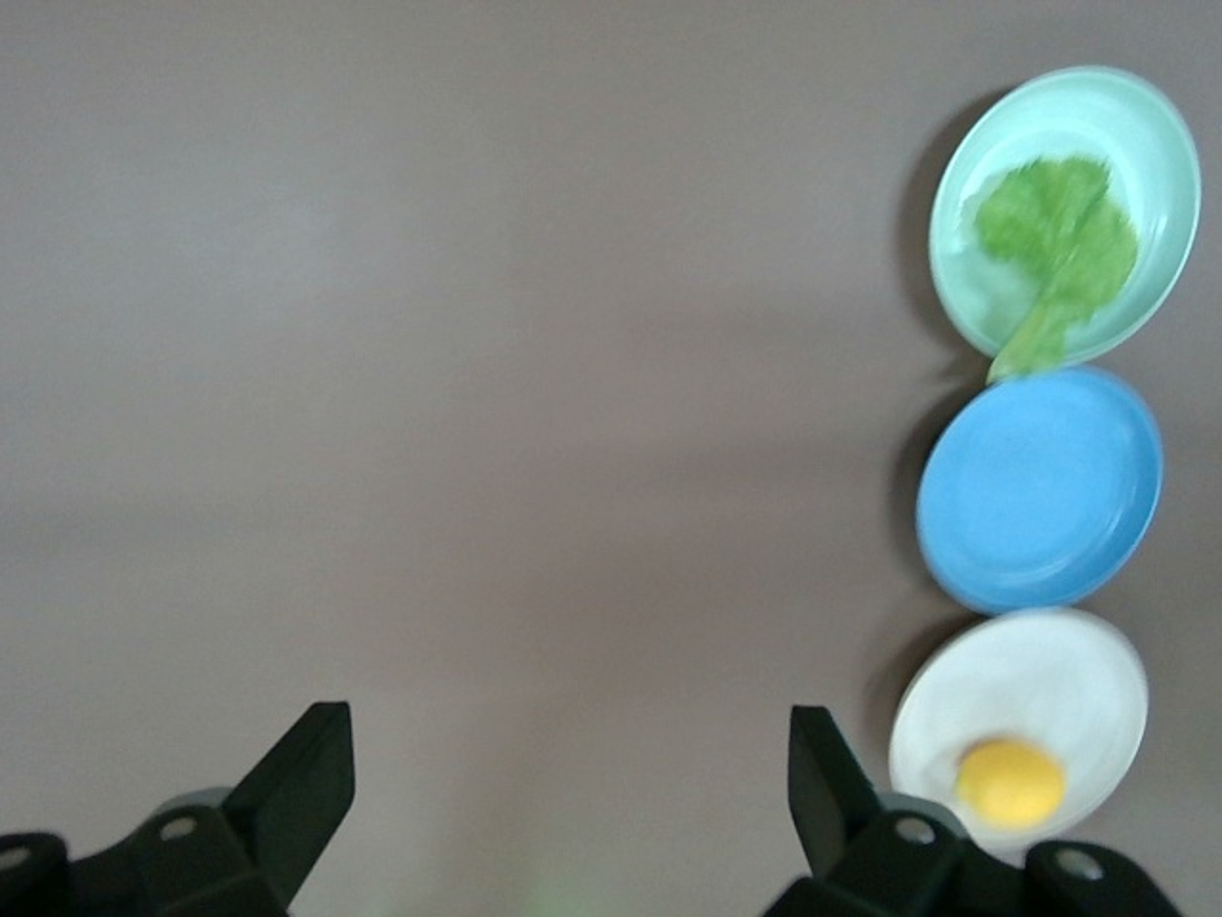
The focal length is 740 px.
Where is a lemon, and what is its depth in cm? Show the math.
Location: (1012, 782)
Endpoints: (1010, 740), (1010, 828)
Apparent size = 828 - 740 = 88 px
True size ~ 7.1 cm
Distance from the camera = focal length * true size / apparent size = 740 * 7.1 / 88 = 59.7 cm
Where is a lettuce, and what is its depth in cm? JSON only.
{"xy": [1051, 220], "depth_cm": 52.4}
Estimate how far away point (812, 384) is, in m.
0.557
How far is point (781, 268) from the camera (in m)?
0.533
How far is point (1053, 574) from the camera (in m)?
0.605
